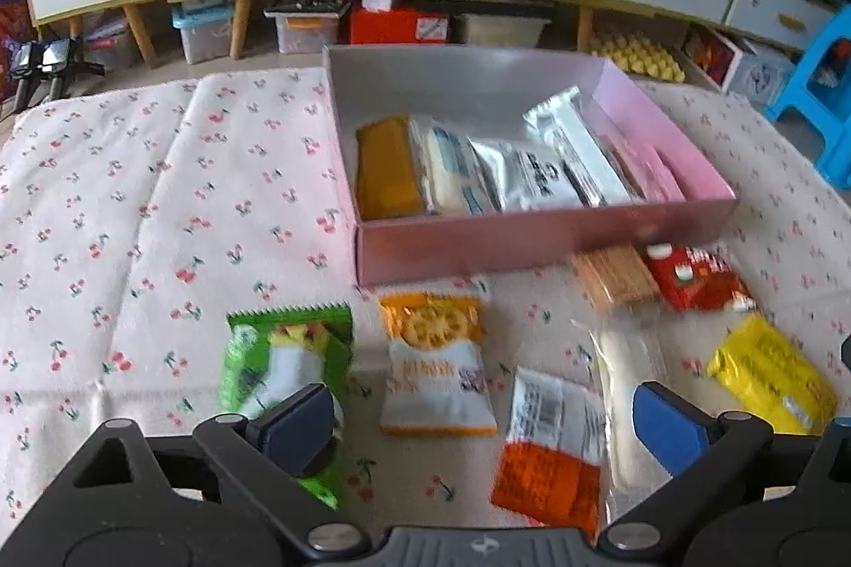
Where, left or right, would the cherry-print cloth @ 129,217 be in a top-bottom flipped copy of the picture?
Left.
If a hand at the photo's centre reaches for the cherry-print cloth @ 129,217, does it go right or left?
Left.
